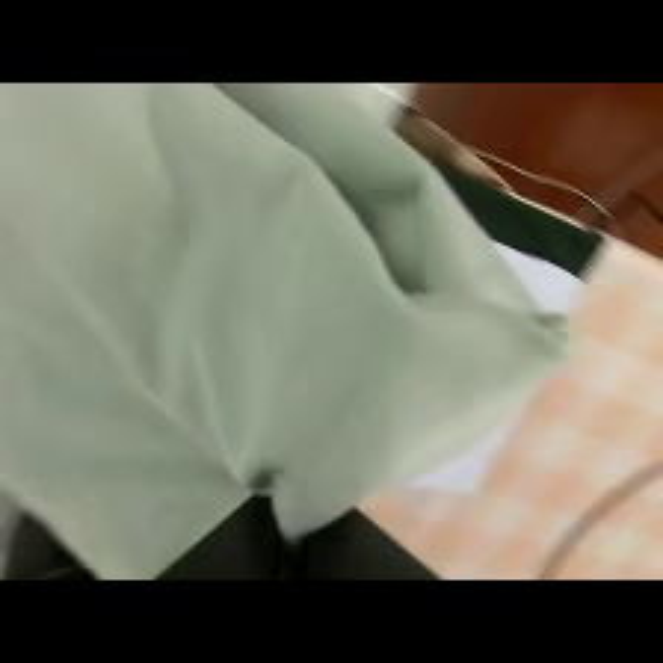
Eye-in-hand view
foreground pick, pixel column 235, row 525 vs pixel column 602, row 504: pixel column 235, row 525
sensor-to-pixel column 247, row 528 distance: 15.6 cm
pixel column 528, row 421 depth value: 50.8 cm
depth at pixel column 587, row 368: 50.2 cm
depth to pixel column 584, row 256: 46.1 cm
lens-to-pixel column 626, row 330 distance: 49.7 cm
